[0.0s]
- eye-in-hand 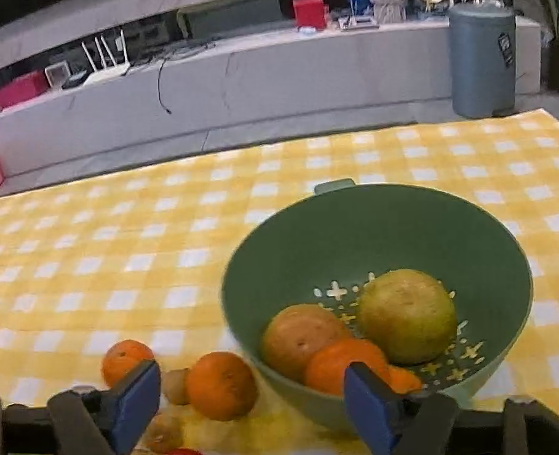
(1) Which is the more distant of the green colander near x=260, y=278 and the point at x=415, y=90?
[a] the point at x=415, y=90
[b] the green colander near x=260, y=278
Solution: a
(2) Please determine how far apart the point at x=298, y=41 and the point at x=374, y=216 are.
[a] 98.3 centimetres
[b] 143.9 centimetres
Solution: b
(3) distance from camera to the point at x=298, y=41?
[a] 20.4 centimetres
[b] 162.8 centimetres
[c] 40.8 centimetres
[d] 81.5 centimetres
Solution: b
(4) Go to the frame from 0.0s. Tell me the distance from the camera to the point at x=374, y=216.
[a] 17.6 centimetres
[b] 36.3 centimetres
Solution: b
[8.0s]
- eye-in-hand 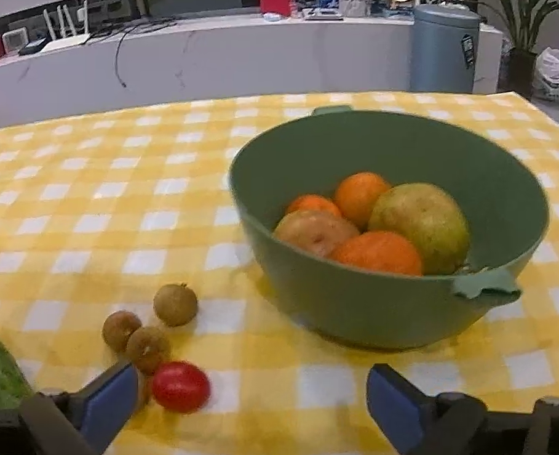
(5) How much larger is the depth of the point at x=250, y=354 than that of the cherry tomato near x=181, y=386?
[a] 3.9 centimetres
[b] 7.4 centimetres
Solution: a
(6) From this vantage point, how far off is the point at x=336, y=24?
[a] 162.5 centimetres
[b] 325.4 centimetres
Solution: a
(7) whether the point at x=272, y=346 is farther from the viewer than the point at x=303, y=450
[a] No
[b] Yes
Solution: b
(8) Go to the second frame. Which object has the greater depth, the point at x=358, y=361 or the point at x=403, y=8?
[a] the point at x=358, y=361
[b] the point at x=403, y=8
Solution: b
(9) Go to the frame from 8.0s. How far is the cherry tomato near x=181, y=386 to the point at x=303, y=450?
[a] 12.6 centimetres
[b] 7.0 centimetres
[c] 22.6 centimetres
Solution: b
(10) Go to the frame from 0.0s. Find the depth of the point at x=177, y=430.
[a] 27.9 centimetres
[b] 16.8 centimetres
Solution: a
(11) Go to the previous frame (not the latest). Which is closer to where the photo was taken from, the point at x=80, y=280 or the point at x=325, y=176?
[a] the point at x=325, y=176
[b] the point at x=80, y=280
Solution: b
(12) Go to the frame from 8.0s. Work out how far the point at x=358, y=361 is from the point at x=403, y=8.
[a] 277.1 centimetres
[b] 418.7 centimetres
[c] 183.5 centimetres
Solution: c
